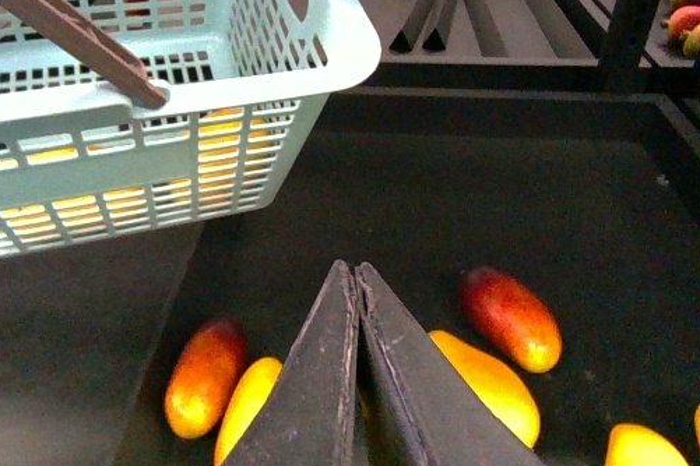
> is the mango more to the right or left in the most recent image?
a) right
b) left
b)
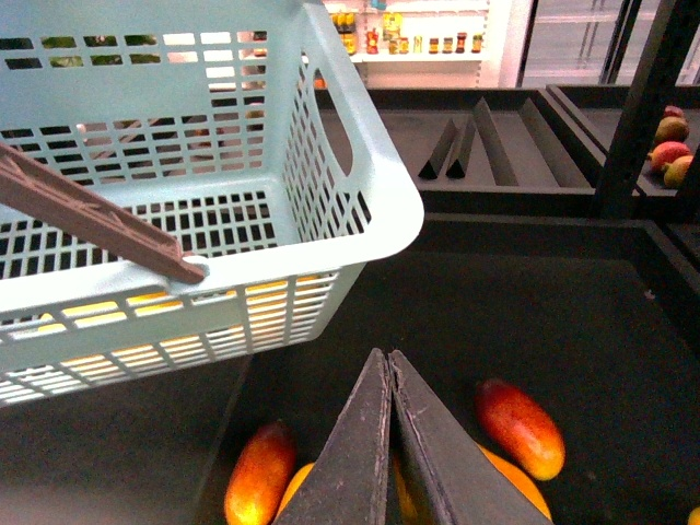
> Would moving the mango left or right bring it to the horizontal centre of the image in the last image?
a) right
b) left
b)
